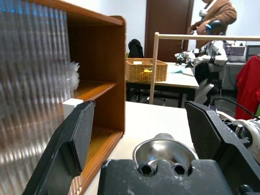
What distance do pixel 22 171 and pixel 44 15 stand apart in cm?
18.0

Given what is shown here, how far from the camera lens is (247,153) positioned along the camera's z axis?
0.213 feet

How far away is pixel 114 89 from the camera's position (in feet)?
1.520

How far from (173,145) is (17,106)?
12.90 inches

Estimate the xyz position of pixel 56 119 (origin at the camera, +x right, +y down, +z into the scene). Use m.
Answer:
(-0.099, 0.028, 0.215)

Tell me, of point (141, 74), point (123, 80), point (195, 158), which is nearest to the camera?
point (195, 158)

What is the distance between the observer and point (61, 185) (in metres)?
0.069

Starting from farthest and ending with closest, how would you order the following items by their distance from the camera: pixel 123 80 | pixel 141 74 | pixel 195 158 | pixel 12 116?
pixel 141 74 → pixel 123 80 → pixel 195 158 → pixel 12 116

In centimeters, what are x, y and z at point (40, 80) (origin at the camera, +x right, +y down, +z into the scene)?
(-10.7, -2.2, 19.0)

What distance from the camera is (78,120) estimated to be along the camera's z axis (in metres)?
0.081

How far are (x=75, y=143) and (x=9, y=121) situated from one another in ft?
0.424

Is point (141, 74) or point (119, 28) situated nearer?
point (119, 28)

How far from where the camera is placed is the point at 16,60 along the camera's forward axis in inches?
6.26

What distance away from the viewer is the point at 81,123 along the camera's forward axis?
82 mm

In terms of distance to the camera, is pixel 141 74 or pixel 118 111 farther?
pixel 141 74

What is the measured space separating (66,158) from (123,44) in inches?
14.71

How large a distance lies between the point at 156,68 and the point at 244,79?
27.02 inches

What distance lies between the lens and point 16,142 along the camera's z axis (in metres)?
0.167

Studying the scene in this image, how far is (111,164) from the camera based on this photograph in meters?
0.062

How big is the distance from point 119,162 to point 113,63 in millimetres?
392

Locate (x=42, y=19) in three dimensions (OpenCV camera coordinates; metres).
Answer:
(-0.101, -0.091, 0.181)

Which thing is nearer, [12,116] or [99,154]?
[12,116]

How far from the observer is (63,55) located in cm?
21.6
